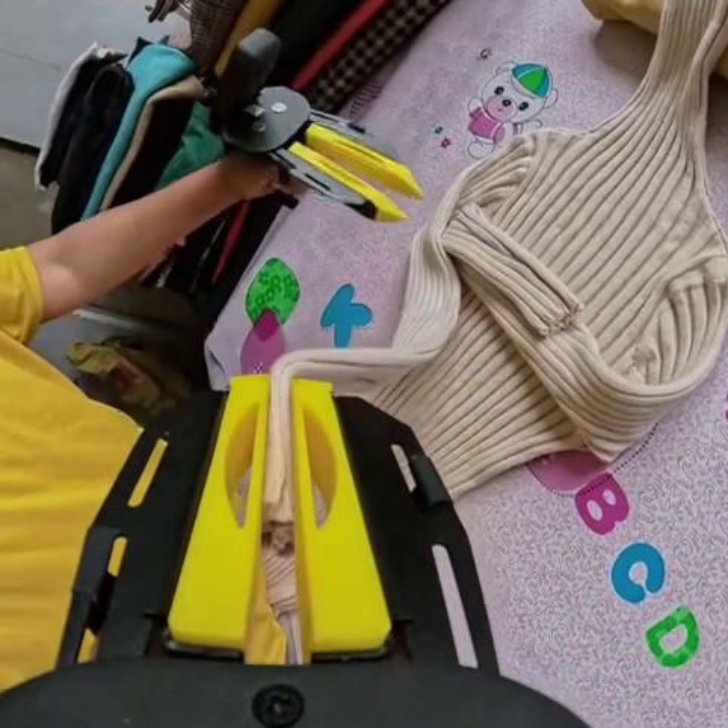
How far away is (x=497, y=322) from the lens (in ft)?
1.28

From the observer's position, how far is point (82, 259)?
39.4cm

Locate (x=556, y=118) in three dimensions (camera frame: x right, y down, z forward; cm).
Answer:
(21.4, -25.3, 39.1)

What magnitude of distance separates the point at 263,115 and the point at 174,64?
0.45 meters

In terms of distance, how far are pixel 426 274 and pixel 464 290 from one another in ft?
0.14

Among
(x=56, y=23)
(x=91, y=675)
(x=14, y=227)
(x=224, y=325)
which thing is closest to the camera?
(x=91, y=675)

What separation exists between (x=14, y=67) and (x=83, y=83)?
1.14 meters

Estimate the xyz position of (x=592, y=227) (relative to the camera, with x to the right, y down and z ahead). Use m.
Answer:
(0.204, -0.116, 0.340)

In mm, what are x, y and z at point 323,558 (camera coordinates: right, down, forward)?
(-6, 34, 70)

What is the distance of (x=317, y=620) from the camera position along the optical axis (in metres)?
0.06

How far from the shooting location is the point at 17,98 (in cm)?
124.1

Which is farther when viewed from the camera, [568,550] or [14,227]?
[14,227]

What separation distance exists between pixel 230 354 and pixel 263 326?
0.350 ft

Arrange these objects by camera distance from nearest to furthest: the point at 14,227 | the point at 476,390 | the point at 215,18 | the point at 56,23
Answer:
the point at 476,390 < the point at 215,18 < the point at 56,23 < the point at 14,227

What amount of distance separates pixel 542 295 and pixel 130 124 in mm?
696

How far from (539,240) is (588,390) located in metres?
0.16

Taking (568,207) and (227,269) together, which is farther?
(227,269)

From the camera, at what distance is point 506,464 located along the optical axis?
0.35 m

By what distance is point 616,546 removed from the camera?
0.28 metres

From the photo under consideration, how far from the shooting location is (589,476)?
312mm

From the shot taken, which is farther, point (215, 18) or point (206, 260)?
point (206, 260)

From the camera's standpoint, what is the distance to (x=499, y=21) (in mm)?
463

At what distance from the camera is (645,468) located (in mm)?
283
